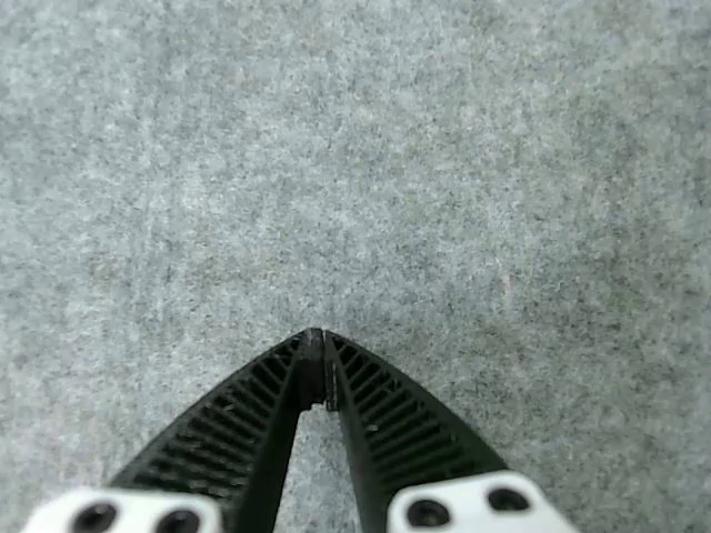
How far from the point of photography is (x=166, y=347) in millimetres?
140

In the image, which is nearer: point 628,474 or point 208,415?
point 208,415

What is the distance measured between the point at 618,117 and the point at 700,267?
41 mm

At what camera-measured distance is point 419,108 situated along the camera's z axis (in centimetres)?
13.5

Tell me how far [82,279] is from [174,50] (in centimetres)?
7.1

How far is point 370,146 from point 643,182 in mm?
68

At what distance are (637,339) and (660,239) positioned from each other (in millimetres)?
25

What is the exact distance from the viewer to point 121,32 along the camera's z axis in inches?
5.91

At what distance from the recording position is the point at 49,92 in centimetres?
15.2

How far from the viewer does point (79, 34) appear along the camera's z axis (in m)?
0.152

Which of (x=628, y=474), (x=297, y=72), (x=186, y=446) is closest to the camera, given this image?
(x=186, y=446)

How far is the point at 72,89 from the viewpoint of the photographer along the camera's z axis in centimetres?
15.1

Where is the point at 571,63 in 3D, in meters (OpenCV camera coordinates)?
(0.059, -0.050, 0.130)

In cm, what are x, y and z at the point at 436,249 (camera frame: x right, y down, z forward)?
(2.4, -0.3, 13.1)

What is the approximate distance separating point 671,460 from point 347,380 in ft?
0.264

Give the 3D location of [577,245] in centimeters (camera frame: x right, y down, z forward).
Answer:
(5.8, -0.4, 12.6)

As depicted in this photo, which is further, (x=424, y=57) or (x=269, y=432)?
(x=424, y=57)

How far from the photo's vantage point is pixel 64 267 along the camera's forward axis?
5.78 inches

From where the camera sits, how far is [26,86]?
154 millimetres

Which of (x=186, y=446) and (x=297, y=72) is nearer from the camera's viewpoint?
(x=186, y=446)

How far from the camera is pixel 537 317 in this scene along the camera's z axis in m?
0.126

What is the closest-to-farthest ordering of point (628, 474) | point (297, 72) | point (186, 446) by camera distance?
1. point (186, 446)
2. point (628, 474)
3. point (297, 72)

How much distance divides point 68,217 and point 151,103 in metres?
0.041
